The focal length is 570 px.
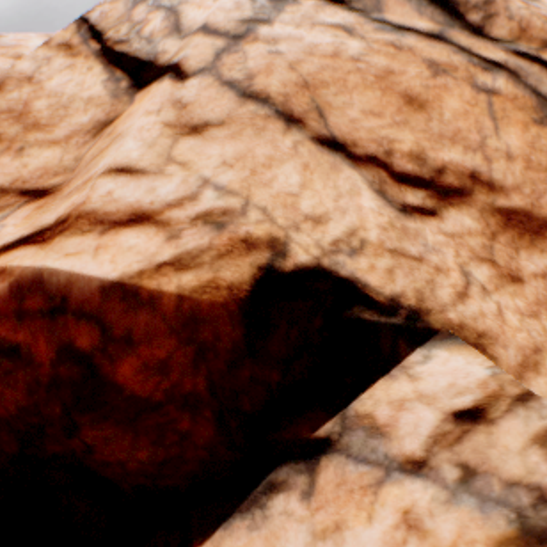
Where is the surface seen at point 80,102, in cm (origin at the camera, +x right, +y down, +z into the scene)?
(-200, -170, 634)

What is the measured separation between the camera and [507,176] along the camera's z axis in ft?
19.6

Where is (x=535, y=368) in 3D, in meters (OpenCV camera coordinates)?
(2.08, 0.78, 4.45)

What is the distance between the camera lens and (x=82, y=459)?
14.0 ft

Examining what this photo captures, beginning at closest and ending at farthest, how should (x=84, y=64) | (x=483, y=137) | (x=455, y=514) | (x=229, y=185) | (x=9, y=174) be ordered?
(x=455, y=514)
(x=229, y=185)
(x=9, y=174)
(x=483, y=137)
(x=84, y=64)

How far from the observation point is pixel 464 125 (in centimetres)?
623

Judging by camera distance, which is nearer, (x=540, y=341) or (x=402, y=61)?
(x=540, y=341)

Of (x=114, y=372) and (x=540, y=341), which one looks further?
(x=540, y=341)

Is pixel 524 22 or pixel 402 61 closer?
pixel 402 61

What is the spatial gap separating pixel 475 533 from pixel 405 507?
0.42 m

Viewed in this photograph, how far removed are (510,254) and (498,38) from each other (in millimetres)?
3428

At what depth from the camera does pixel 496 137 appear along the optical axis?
6.26m

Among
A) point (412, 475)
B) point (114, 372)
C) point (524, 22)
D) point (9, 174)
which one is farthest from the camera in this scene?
point (524, 22)

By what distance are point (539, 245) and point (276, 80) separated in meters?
2.95

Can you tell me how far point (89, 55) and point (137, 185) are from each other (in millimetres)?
2896

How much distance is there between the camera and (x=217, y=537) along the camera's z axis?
3489 mm

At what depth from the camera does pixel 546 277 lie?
17.6ft

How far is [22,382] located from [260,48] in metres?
4.04

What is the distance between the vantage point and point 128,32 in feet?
23.0

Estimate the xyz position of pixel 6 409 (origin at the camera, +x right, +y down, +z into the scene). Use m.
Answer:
(-2.01, 1.04, 4.16)

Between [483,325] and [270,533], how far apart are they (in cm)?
239

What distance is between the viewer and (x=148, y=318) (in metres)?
3.87

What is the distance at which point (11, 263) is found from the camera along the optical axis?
417 cm
